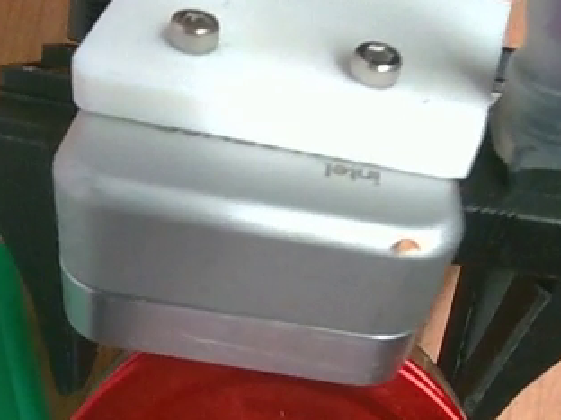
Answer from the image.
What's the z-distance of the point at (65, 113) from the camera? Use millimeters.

129

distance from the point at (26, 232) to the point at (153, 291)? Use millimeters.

68

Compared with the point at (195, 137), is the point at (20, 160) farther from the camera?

Yes.

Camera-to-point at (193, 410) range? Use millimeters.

83

